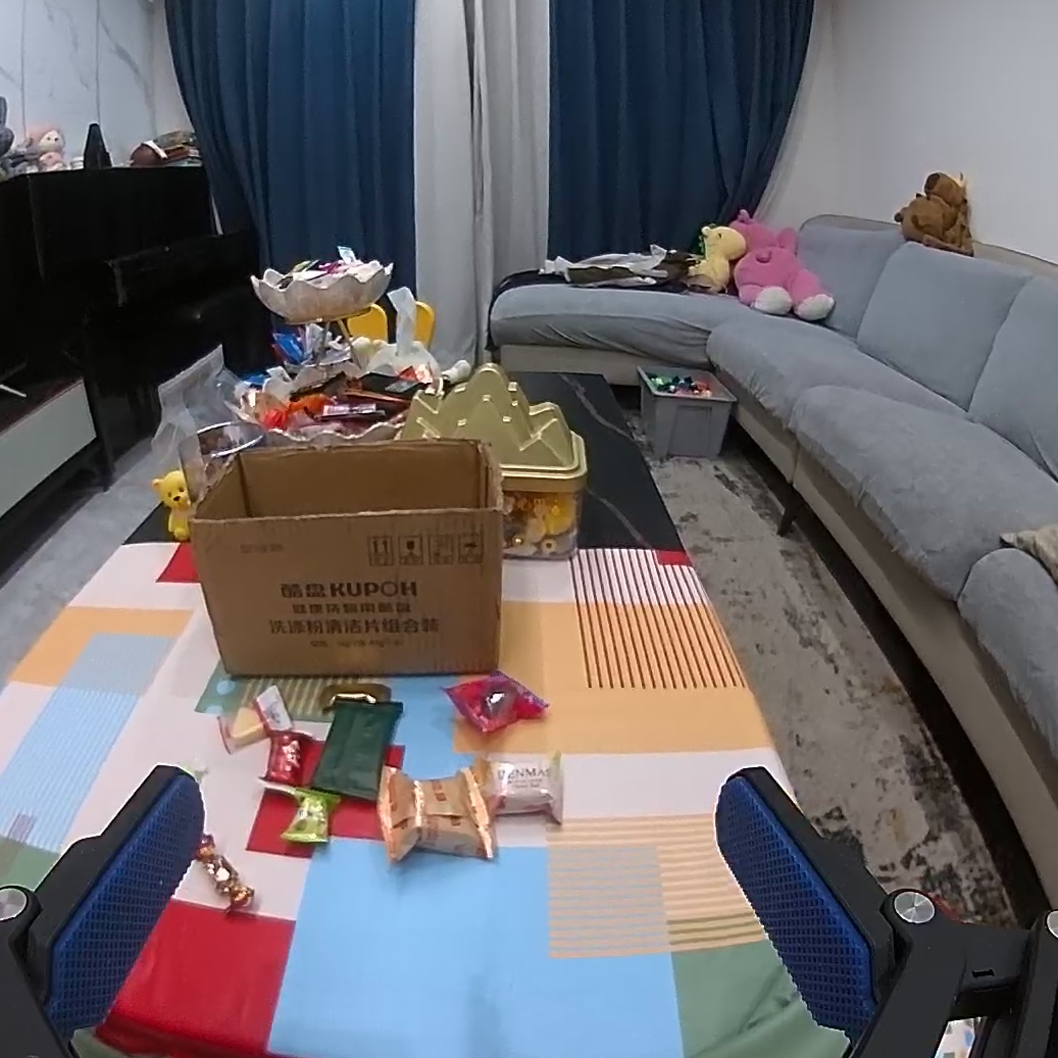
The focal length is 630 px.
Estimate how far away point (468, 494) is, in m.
0.575
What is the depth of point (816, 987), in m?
0.067
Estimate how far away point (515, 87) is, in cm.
210.2
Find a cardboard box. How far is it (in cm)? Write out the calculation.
Position in the image: (335, 559)
Opposite edges: (195, 561), (501, 555)
Size in the image = √((501 - 195)² + (561 - 555)²) = 306 px
Physical size ≈ 22.7 cm
Depth = focal length · physical size / size in the image = 630 · 22.7 / 306 = 46.7 cm
